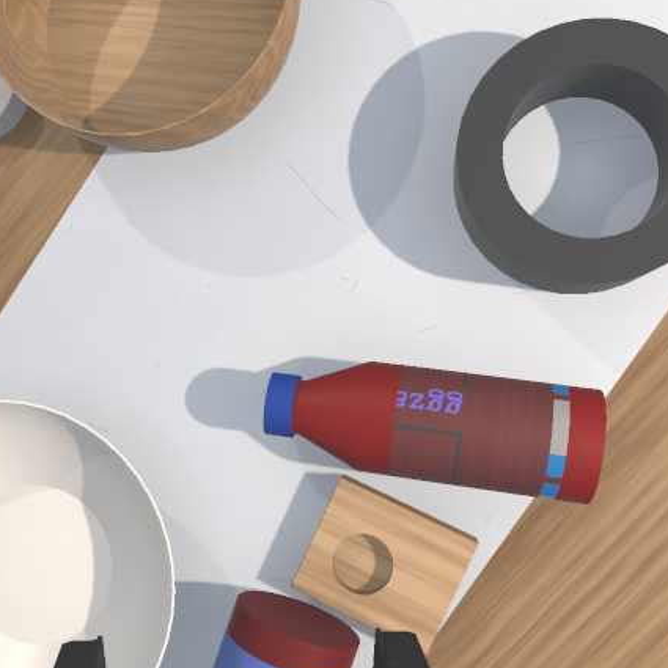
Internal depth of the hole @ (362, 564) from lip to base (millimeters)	9
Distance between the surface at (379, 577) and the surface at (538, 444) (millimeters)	107
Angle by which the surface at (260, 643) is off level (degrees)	22
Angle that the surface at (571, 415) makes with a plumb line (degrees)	59
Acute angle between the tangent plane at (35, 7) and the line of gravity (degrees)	18
